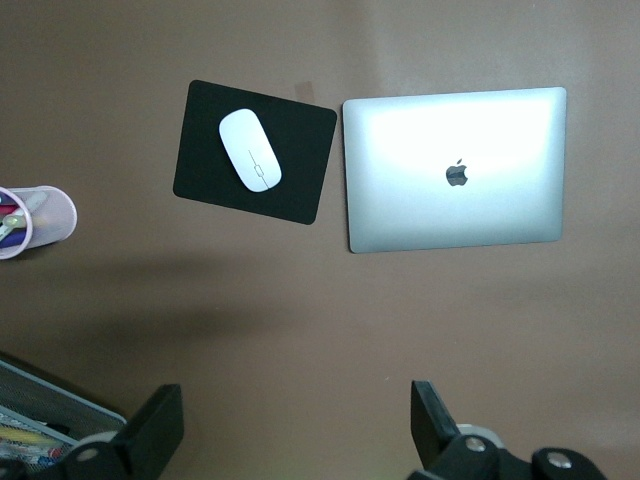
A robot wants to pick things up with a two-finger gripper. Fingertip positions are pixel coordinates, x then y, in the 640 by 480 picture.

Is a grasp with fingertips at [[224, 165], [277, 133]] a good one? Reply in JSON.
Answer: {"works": true}

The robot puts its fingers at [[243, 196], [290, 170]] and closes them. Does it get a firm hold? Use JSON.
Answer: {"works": false, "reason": "slips"}

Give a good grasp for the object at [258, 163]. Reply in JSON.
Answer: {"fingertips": [[226, 162], [276, 138]]}

